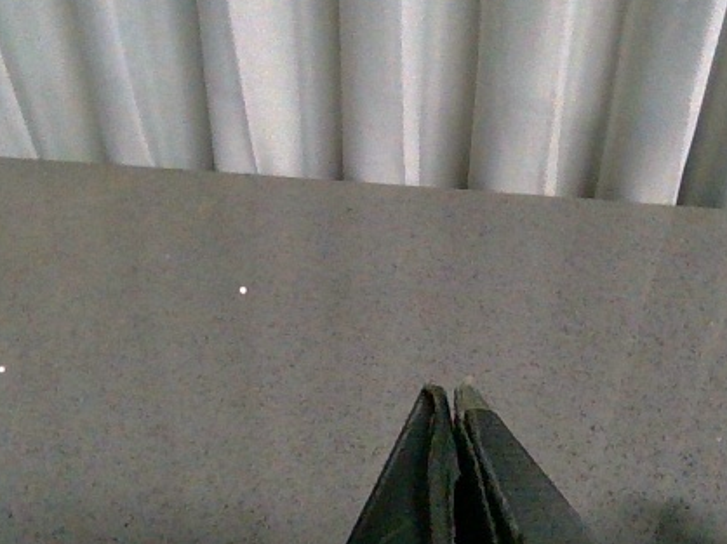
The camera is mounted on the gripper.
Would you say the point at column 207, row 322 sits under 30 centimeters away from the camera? No
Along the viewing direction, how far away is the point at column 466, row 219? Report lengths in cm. About 66.7 centimeters
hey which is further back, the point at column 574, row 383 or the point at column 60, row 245 The point at column 60, row 245
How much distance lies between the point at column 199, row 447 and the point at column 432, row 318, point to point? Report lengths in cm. About 19.6 centimeters
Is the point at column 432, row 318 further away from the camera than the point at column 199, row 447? Yes
